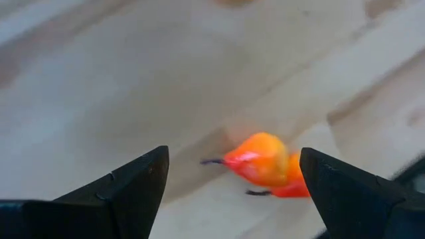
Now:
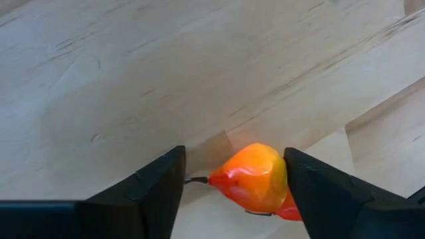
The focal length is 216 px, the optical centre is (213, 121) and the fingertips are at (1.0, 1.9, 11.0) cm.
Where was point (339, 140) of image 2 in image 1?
[324, 127]
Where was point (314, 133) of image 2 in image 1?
[302, 122]
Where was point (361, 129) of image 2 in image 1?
[342, 118]
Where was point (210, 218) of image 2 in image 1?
[220, 198]
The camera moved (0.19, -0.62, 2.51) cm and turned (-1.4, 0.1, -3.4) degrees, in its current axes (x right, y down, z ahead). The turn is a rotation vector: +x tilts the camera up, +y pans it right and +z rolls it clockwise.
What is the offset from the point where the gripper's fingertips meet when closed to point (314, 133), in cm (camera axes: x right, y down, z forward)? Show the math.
Same point in image 1: (302, 122)
Lens distortion: small
With the camera's turn undone = (302, 122) rotated by (1.4, -0.1, 3.4) degrees = (301, 122)
Shift in x = 301 − 314 = -13 px
Pixels from centre = 301 − 213 = 88 px
Depth = (focal length × move right − pixels from centre × move ahead) ÷ shift = (216 × 0.19 − 88 × 2.51) ÷ (-13) = (41.04 − 220.88) ÷ (-13) = -179.84 ÷ (-13) = 13.8 cm
Right of the camera = (x − centre x) × depth ÷ focal length = (314 − 213) × 13.8 ÷ 216 = 6.5 cm
Down from the camera = (y − centre y) × depth ÷ focal length = (133 − 121) × 13.8 ÷ 216 = 0.8 cm
From the fingertips = (right, down, depth) − fingertips = (6.5, 0.8, 13.8) − (1.0, 1.9, 11.0) = (5.5, -1.1, 2.8) cm
Is that point where the fingertips would close? no
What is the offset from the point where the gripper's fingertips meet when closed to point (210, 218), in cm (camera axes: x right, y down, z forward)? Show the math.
Same point in image 1: (220, 198)
Lens distortion: small
With the camera's turn undone = (220, 198) rotated by (1.4, -0.1, 3.4) degrees = (215, 192)
Shift in y = 192 − 218 = -26 px
Pixels from centre = 192 − 121 = 71 px
Depth = (focal length × move down − pixels from centre × move ahead) ÷ shift = (216 × (-0.62) − 71 × 2.51) ÷ (-26) = (-133.92 − 178.21) ÷ (-26) = -312.13 ÷ (-26) = 12.0 cm
Right of the camera = (x − centre x) × depth ÷ focal length = (210 − 213) × 12.0 ÷ 216 = -0.2 cm
Down from the camera = (y − centre y) × depth ÷ focal length = (218 − 121) × 12.0 ÷ 216 = 5.4 cm
From the fingertips = (right, down, depth) − fingertips = (-0.2, 5.4, 12.0) − (1.0, 1.9, 11.0) = (-1.2, 3.5, 1.0) cm
Is that point where the fingertips would close? no
